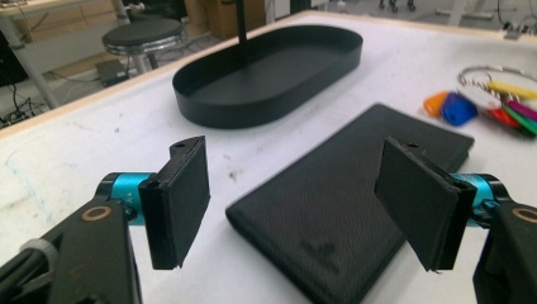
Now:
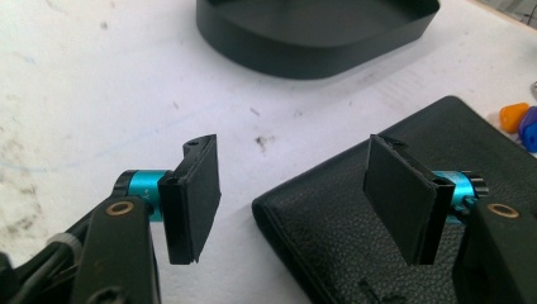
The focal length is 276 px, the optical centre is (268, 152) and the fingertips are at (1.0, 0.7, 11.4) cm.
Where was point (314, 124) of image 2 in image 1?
[272, 154]
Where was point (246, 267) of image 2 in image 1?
[229, 269]
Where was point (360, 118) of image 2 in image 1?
[308, 140]
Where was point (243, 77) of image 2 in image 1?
[217, 136]
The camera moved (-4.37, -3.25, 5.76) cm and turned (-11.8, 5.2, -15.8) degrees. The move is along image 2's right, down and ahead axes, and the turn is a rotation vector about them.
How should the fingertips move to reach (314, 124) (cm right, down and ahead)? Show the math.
Same point in image 1: (272, 154)
Lens distortion: small
Without the rotation = (272, 154) rotated by (11.8, -5.2, 15.8) degrees = (254, 95)
Shift in x = 254 − 314 = -60 px
Pixels from centre = 254 − 268 = -14 px
Depth = (focal length × move right − pixels from centre × move ahead) / shift = (276 × (-4.37) − (-14) × 5.76) / (-60) = (-1206.12 − (-80.64)) / (-60) = -1125.48 / (-60) = 18.8 cm
Right of the camera = (x − centre x) × depth / focal length = (314 − 268) × 18.8 / 276 = 3.1 cm
Down from the camera = (y − centre y) × depth / focal length = (124 − 152) × 18.8 / 276 = -1.9 cm
From the fingertips = (right, down, depth) − fingertips = (3.1, -1.9, 18.8) − (1.0, 0.7, 11.4) = (2.1, -2.6, 7.4) cm
Between the fingers? no
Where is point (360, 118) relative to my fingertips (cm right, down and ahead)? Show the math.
Same point in image 1: (308, 140)
Lens distortion: small
Without the rotation = (308, 140) rotated by (11.8, -5.2, 15.8) degrees = (293, 91)
Shift in x = 293 − 360 = -67 px
Pixels from centre = 293 − 268 = 25 px
Depth = (focal length × move right − pixels from centre × move ahead) / shift = (276 × (-4.37) − 25 × 5.76) / (-67) = (-1206.12 − 144) / (-67) = -1350.12 / (-67) = 20.2 cm
Right of the camera = (x − centre x) × depth / focal length = (360 − 268) × 20.2 / 276 = 6.7 cm
Down from the camera = (y − centre y) × depth / focal length = (118 − 152) × 20.2 / 276 = -2.5 cm
From the fingertips = (right, down, depth) − fingertips = (6.7, -2.5, 20.2) − (1.0, 0.7, 11.4) = (5.7, -3.2, 8.8) cm
Between the fingers? no
